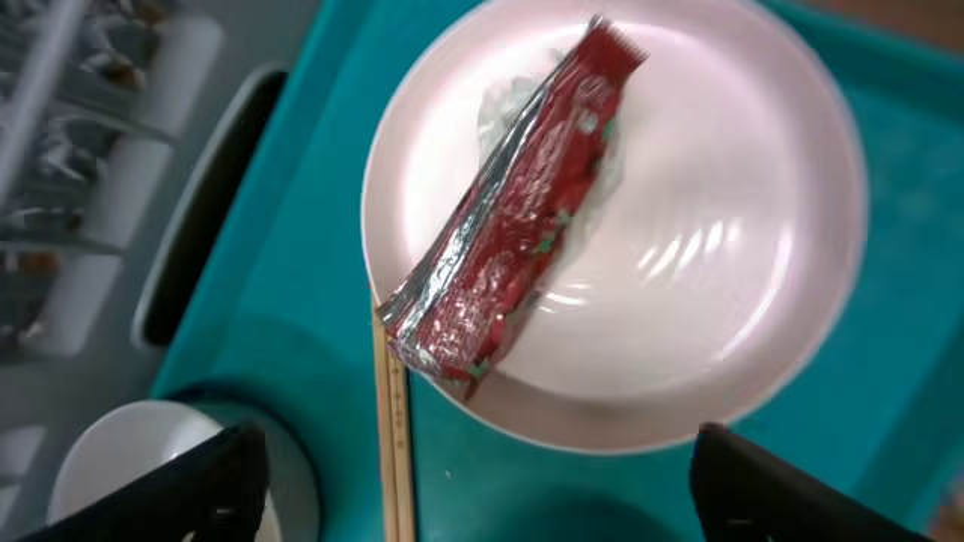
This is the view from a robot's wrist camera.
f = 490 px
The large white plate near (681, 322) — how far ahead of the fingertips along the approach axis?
about 9.5 centimetres

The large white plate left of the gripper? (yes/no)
no

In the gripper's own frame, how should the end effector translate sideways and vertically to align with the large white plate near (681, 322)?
right by 8.0 centimetres, down by 2.8 centimetres

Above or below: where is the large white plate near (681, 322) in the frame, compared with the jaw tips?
above

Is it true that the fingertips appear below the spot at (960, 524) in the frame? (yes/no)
no

